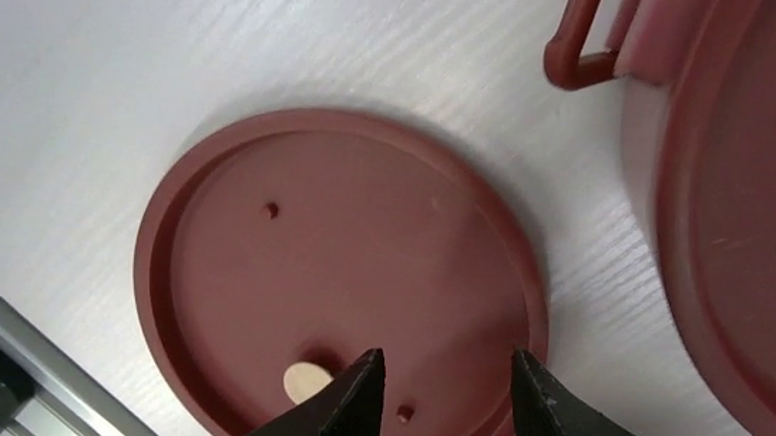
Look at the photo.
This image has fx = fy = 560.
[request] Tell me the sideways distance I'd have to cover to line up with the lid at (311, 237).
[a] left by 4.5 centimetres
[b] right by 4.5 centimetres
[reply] a
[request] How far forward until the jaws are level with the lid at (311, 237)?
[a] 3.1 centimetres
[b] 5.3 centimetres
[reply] b
